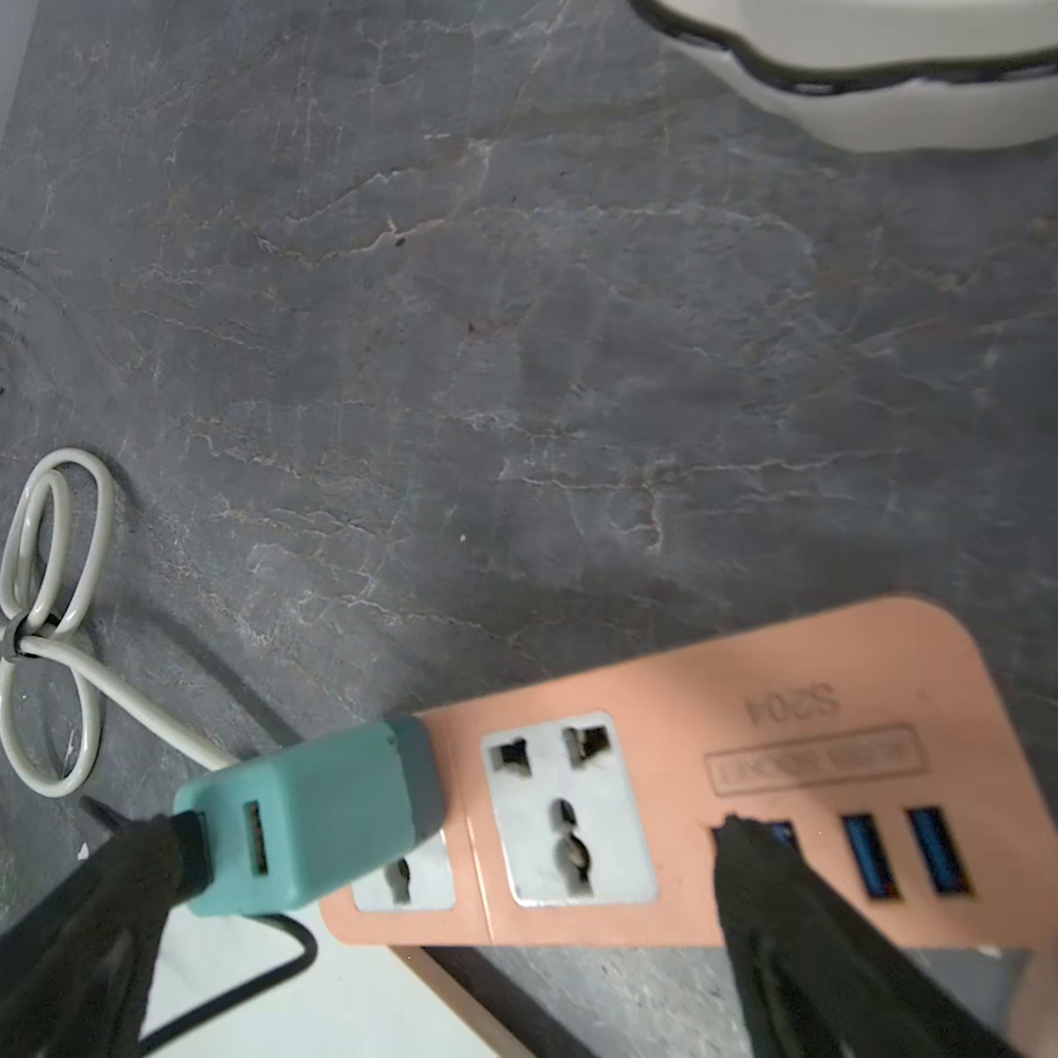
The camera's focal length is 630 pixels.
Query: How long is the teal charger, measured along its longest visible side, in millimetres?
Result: ~51 mm
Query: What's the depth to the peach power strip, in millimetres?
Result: ~108 mm
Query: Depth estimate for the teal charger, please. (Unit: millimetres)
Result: ~122 mm
